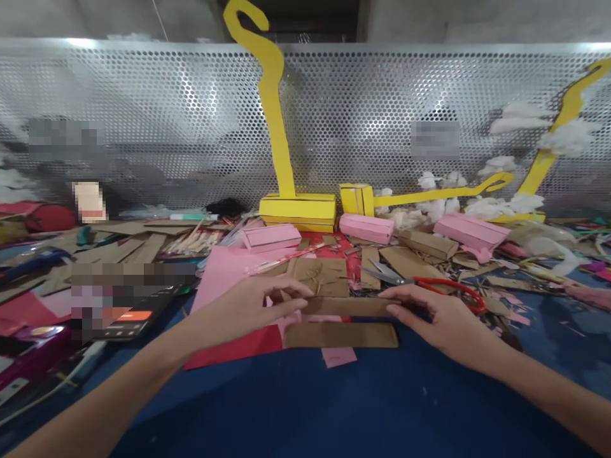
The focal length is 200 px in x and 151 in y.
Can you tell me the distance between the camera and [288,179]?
1.582 feet

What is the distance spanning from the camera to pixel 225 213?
61.3 centimetres

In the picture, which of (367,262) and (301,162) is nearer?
(367,262)

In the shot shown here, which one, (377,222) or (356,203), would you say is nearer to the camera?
(377,222)

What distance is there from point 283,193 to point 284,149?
12.9cm

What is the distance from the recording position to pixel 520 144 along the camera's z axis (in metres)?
0.42

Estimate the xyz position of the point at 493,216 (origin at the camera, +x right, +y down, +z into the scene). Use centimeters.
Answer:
(45.2, -4.2, 43.1)

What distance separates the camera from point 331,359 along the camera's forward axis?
0.24m

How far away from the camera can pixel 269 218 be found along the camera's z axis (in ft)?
1.73

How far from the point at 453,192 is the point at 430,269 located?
0.28 metres

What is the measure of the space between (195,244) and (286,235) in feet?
0.65

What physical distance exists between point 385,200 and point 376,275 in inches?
10.38

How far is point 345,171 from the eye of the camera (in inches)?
20.08

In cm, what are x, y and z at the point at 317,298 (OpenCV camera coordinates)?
(2.0, 13.7, 29.7)

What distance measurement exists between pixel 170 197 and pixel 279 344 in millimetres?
785

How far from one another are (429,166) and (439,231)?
0.734 ft

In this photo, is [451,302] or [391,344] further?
[391,344]

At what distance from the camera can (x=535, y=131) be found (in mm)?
390

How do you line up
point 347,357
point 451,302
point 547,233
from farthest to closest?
point 547,233 > point 347,357 > point 451,302

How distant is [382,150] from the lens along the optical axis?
0.49 metres

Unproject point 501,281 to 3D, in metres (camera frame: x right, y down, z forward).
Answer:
(0.365, 0.129, 0.332)

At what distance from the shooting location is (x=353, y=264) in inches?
15.91

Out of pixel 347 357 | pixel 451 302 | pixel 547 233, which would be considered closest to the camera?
pixel 451 302
